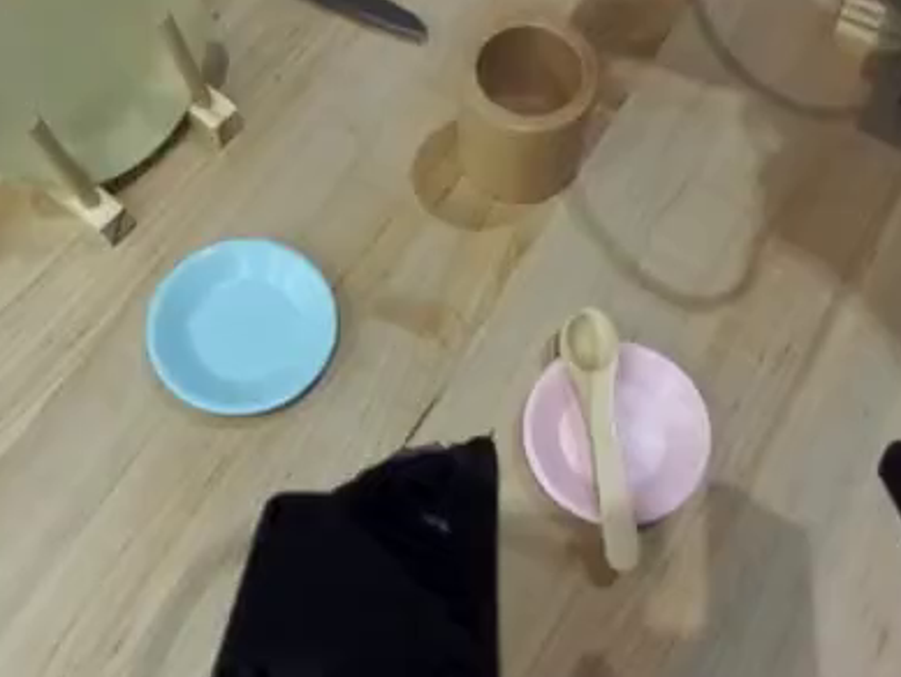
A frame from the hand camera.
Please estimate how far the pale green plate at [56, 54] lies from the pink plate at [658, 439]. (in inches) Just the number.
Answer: 10.9
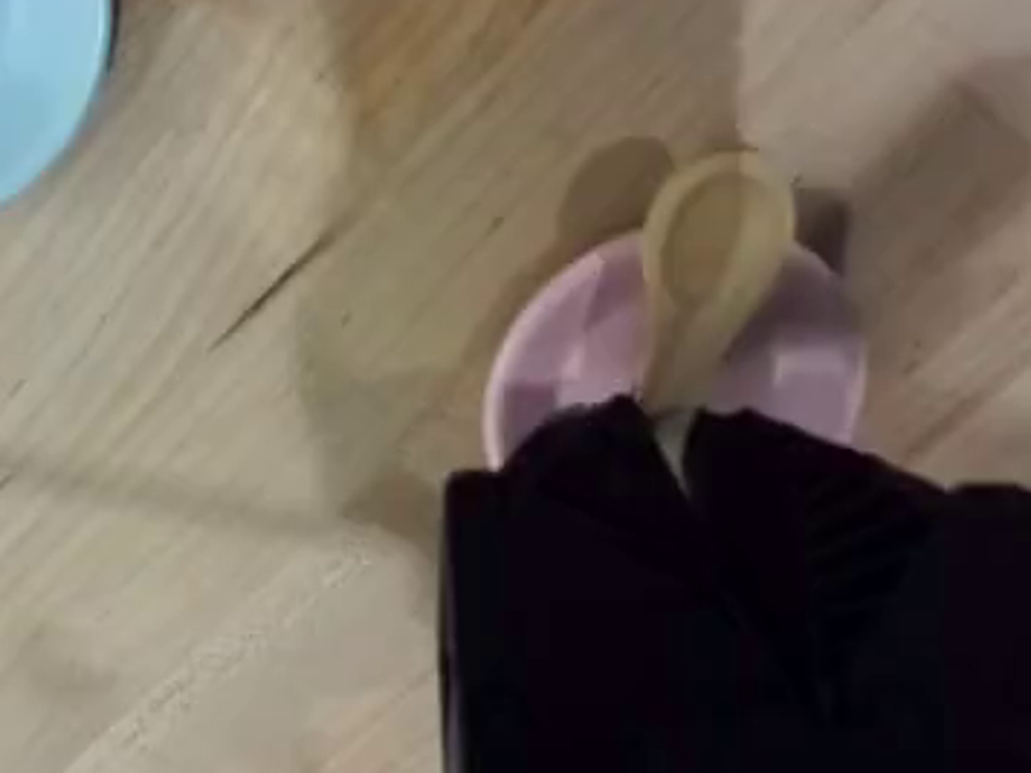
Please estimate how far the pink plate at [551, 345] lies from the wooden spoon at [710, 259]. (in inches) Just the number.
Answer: 1.4
